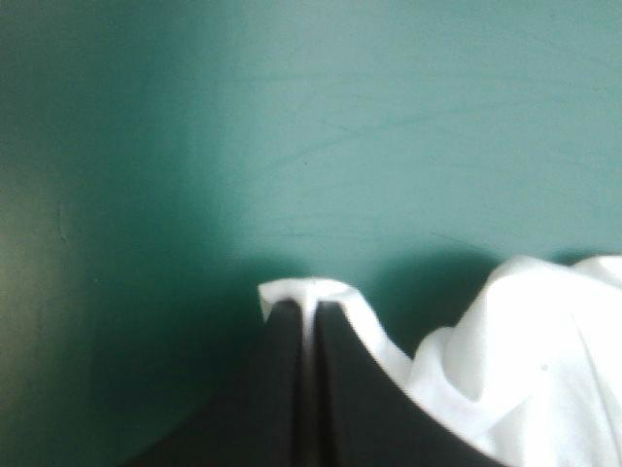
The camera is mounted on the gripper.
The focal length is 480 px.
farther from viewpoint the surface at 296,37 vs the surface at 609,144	The surface at 609,144
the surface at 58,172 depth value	5.4 inches
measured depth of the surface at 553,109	7.0 inches
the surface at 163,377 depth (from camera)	5.6 inches
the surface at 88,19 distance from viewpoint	5.6 inches
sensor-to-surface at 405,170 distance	6.4 inches
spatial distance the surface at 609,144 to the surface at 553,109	1.1 inches
